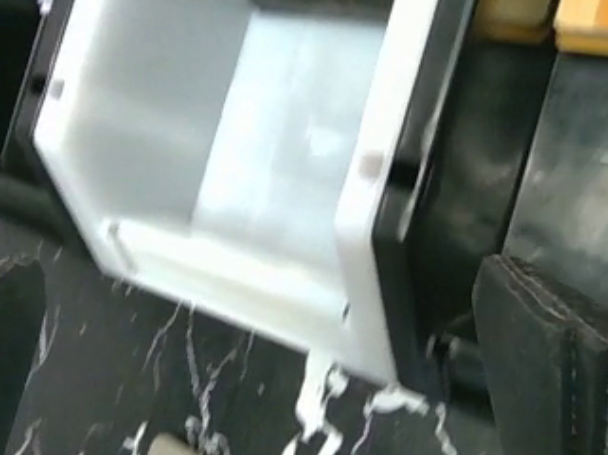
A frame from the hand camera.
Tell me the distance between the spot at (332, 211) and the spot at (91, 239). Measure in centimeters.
Straight line: 8.5cm.

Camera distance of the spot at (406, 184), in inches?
Close to 6.8in.

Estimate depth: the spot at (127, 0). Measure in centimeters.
The spot at (127, 0) sits about 23.4cm away.

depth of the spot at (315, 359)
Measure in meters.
Depth: 0.264m.

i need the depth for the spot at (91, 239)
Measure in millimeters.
Depth: 262mm.

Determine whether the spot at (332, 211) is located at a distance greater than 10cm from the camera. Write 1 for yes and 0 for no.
1

